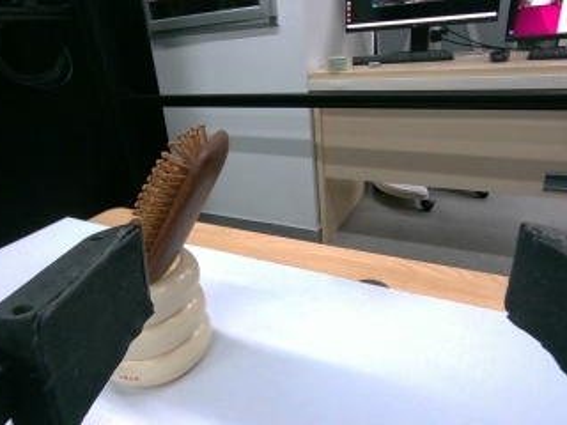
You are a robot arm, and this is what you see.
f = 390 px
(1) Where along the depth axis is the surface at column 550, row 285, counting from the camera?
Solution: Approximately 7.9cm.
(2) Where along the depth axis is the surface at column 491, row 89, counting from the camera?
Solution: Approximately 112.5cm.
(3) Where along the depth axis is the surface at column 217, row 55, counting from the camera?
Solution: Approximately 154.3cm.
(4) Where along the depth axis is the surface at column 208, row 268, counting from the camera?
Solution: Approximately 50.3cm.
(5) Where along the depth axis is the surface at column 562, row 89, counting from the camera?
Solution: Approximately 103.6cm.
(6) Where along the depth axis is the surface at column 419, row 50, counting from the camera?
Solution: Approximately 164.7cm.
